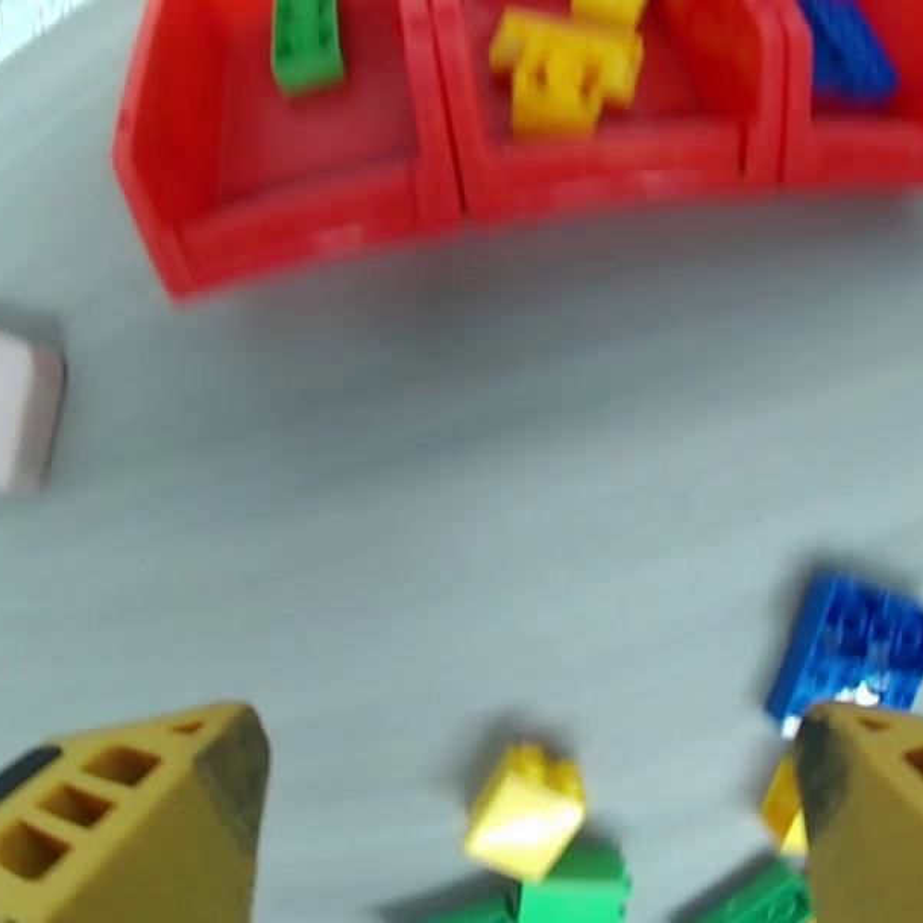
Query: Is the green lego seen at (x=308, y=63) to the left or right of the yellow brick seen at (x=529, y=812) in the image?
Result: Left
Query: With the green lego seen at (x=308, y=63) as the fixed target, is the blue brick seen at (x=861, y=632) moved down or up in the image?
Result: Up
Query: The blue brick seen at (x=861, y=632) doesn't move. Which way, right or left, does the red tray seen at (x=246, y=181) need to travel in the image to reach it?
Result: Right
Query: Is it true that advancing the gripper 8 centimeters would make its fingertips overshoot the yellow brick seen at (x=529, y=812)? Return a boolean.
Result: True
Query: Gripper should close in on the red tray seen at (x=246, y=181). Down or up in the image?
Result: Up
